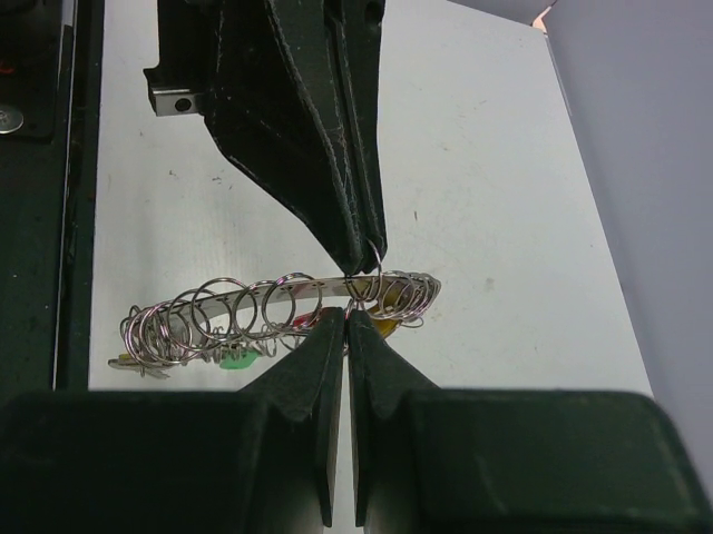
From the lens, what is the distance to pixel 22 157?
0.380 m

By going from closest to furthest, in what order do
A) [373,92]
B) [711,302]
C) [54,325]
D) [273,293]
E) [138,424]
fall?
[138,424] < [373,92] < [273,293] < [54,325] < [711,302]

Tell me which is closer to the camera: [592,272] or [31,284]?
[31,284]

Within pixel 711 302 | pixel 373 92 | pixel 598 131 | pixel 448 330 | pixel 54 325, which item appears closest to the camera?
pixel 373 92

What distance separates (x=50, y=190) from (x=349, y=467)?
1.212 feet

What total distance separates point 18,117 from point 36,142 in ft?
0.084

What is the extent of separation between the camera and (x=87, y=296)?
372 mm

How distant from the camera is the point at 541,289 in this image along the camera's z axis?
59.2 centimetres

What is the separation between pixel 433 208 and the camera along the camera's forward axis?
0.558 meters

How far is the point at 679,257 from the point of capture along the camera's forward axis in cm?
60.6

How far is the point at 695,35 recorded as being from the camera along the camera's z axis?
0.589 metres

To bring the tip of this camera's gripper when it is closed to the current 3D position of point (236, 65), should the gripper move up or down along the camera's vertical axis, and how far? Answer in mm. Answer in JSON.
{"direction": "up", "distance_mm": 85}

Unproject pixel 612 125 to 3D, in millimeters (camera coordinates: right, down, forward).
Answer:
(413, -225, 695)

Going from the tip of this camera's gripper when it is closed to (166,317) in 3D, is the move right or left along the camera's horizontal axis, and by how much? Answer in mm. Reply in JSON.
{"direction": "left", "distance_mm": 70}

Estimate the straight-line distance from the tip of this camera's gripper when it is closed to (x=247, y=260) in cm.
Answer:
30.7

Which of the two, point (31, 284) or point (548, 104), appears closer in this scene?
point (31, 284)

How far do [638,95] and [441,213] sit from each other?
1.263 ft

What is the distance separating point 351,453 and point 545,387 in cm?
27.2

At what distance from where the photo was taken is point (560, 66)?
2.569 feet

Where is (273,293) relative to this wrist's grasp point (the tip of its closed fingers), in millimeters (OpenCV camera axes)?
(-29, -8, 27)

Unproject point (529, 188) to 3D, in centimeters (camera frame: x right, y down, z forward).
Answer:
(26.0, -11.4, 64.7)

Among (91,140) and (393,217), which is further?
(393,217)

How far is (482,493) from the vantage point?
1.14 inches

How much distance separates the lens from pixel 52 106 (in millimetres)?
400

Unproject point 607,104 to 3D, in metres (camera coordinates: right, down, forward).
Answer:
(0.411, -0.262, 0.704)

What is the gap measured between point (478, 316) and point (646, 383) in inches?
11.89

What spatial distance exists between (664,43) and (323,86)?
72.2 centimetres
